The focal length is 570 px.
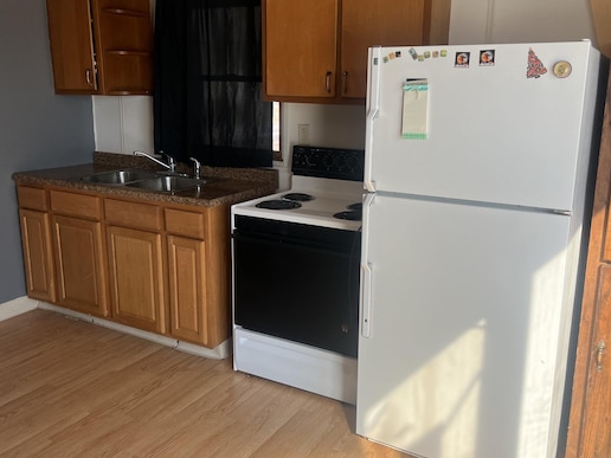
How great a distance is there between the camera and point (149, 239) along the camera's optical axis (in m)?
3.05

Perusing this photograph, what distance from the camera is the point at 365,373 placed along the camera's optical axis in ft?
7.67

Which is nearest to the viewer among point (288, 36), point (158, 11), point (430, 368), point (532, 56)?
point (532, 56)

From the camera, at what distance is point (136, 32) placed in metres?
3.49

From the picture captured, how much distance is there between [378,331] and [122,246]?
1.62 meters

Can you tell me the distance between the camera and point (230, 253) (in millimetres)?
2995

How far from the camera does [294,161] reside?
314cm

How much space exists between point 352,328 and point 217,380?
0.82 metres

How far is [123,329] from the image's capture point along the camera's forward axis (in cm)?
343

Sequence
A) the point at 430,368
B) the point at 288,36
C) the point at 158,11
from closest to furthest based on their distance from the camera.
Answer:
the point at 430,368, the point at 288,36, the point at 158,11

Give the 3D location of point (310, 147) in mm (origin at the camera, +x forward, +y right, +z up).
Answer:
(3074, 30, 443)

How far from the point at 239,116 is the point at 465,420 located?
2020 mm

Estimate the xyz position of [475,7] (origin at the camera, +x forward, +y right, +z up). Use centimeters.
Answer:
(254, 78, 101)

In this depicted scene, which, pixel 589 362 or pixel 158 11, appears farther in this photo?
pixel 158 11

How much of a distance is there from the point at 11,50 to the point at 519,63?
299cm

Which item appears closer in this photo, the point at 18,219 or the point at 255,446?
the point at 255,446

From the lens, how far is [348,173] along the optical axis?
2950 mm

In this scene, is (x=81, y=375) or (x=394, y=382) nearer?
(x=394, y=382)

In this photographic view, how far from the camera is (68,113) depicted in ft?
12.5

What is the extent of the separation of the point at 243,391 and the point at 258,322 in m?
0.34

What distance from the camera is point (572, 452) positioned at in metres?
2.13

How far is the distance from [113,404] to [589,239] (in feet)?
7.13

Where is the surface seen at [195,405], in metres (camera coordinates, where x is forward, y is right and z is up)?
(2.69, -0.51, -0.82)
